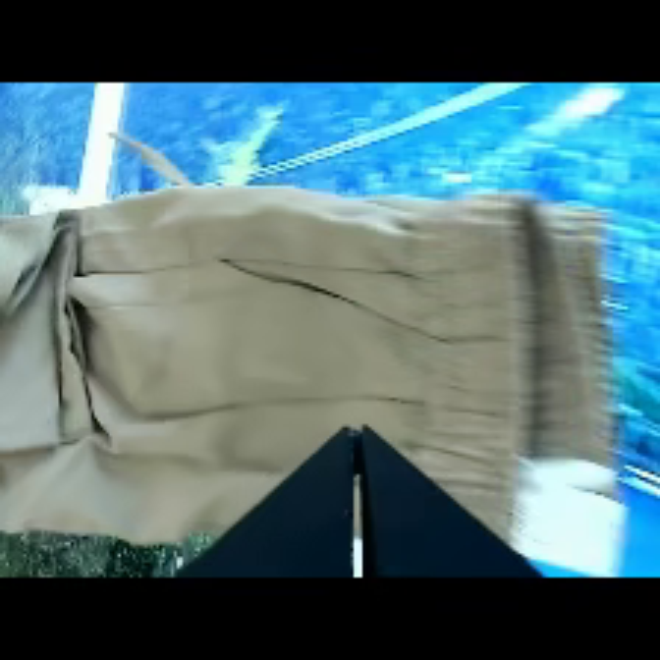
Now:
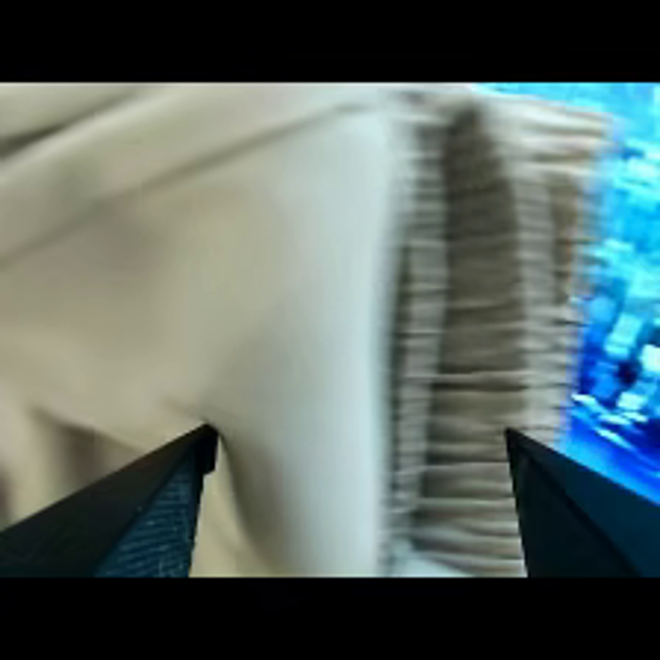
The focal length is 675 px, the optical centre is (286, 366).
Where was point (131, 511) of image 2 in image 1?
on the gripper
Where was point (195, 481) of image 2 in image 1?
on the gripper
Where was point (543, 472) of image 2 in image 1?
on the gripper
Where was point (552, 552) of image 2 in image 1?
on the gripper
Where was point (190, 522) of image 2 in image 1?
on the gripper
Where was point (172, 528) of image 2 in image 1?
on the gripper
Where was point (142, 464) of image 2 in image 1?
on the gripper
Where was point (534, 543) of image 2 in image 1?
on the gripper
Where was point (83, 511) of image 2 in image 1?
on the gripper
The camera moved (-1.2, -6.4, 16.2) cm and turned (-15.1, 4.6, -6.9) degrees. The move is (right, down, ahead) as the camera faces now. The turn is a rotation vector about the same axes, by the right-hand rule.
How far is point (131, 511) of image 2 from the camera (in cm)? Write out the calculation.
In image 1: it moves with the camera, so can't triangulate
Depth by eye ≈ 12.1 cm
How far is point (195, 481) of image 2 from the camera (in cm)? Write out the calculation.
In image 1: it moves with the camera, so can't triangulate
Depth by eye ≈ 15.5 cm
